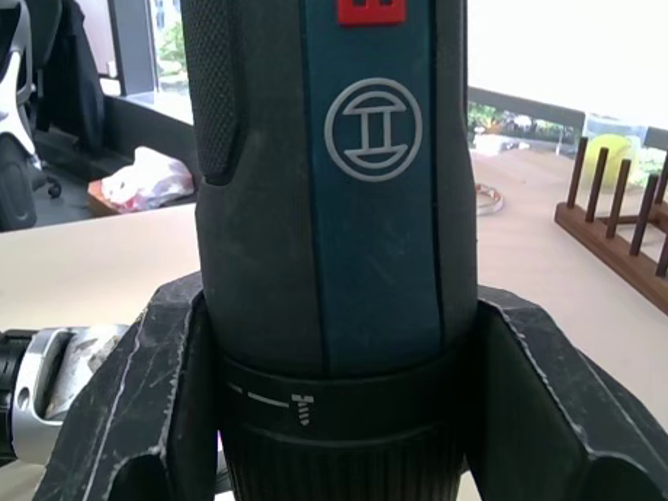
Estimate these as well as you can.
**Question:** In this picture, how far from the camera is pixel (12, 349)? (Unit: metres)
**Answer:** 0.241 m.

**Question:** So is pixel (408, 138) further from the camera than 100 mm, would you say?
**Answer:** No.

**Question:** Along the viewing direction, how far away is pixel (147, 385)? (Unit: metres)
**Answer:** 0.064 m.

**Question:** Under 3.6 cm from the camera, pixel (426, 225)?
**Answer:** No.

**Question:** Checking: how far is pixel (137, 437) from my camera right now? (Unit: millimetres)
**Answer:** 58 mm.

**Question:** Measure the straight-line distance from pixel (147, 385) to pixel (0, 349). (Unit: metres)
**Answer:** 0.218 m.

